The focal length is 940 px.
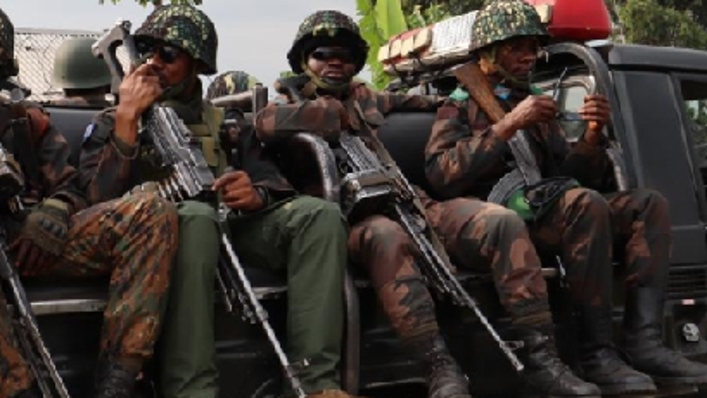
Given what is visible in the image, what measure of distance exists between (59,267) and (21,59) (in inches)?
478

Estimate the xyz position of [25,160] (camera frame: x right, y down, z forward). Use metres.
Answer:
(-1.15, -0.14, 3.22)

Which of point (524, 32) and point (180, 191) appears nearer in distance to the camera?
point (180, 191)

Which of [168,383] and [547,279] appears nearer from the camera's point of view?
[168,383]

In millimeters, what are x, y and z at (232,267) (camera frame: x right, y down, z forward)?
(-388, 219, 2995)

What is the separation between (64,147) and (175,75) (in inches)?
18.9

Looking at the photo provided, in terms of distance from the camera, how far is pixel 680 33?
22.9 metres

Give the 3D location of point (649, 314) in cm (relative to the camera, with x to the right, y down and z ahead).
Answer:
(114, 44, 371)

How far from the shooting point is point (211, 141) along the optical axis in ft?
11.5

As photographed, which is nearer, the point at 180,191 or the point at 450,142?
the point at 180,191

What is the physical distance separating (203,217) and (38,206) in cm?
53

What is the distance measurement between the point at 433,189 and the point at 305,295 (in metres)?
1.18

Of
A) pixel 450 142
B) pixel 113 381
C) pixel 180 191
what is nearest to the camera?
pixel 113 381

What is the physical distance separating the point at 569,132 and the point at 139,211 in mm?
2298

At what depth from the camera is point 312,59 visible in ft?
13.0

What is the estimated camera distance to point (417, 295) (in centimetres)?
311

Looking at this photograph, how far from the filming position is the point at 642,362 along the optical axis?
11.9 ft

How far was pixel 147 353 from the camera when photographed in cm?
271

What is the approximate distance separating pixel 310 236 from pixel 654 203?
1.50 metres

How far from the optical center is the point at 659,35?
2271 cm

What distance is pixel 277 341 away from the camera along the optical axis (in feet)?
9.51

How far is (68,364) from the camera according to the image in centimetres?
277

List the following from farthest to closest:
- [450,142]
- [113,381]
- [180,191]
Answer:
1. [450,142]
2. [180,191]
3. [113,381]
